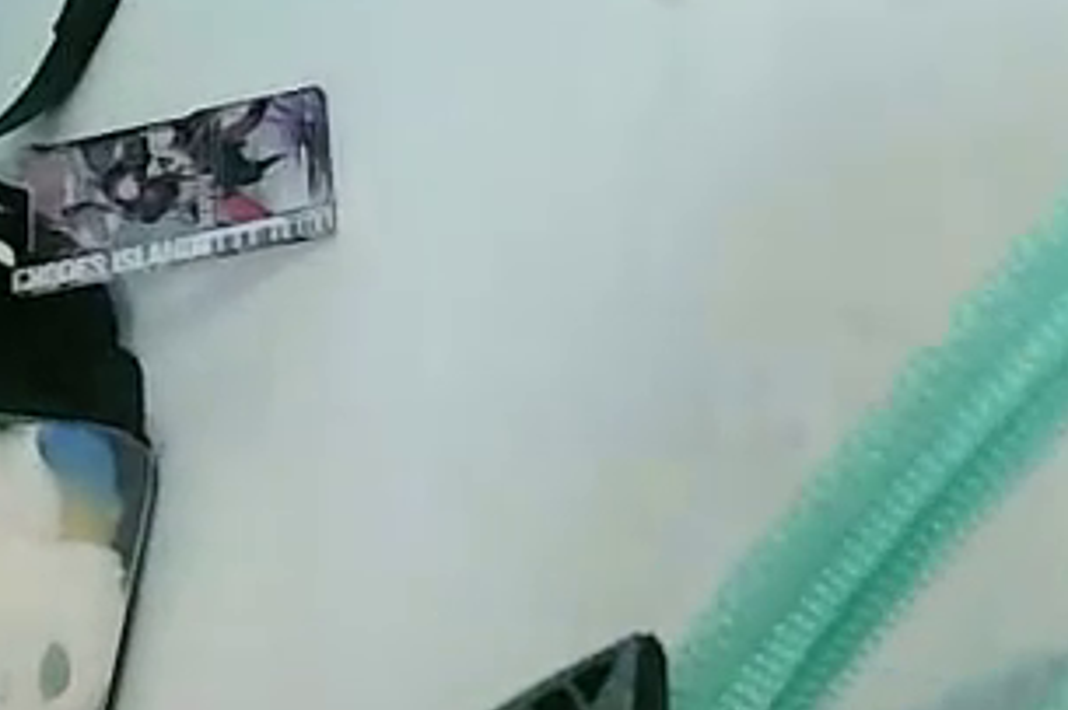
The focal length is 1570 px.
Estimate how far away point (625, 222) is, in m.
0.409
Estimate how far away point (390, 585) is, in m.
0.436
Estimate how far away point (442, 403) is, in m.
0.435
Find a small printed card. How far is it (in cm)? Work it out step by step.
Location: (215, 180)
Endpoints: (33, 219), (331, 158)
Span in pixels = √((331 − 33)² + (219 − 158)²) = 304 px
Actual span ≈ 9.2 cm
Depth = focal length × actual span ÷ span in pixels = 1570 × 9.2 ÷ 304 = 47.5 cm
